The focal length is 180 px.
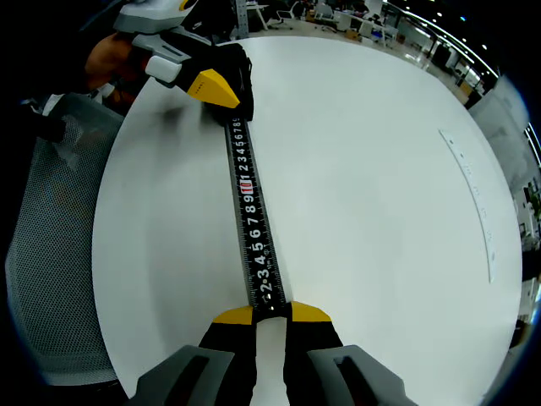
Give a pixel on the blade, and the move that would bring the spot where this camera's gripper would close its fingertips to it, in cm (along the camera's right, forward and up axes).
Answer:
[251, 227], offset (-1.8, -0.5, 5.2)

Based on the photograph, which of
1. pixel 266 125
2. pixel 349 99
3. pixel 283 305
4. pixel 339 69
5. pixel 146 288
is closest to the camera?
pixel 283 305

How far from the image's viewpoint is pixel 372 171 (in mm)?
160

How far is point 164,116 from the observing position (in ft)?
0.62

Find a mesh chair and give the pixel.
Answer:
(51,253)

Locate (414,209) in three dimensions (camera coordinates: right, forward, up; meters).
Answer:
(0.154, 0.148, 0.005)

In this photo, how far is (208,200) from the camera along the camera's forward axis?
0.493 ft

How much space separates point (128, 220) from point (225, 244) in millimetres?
115

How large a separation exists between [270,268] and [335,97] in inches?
8.97

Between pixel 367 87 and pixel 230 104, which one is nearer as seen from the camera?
pixel 230 104

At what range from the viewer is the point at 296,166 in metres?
0.16

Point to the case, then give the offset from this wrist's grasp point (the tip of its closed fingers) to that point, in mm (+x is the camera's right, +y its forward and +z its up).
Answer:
[235, 73], offset (-41, 10, 203)

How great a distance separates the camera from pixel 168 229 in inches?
5.59

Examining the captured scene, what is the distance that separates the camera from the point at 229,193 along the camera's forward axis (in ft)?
0.50

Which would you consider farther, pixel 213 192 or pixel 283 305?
pixel 213 192

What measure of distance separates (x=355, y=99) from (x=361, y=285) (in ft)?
0.78

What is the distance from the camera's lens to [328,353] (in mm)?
52

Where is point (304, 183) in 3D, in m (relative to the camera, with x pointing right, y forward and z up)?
(0.029, 0.155, 0.027)

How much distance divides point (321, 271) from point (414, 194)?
0.458 ft

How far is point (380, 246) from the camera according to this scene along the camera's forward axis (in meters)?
0.14
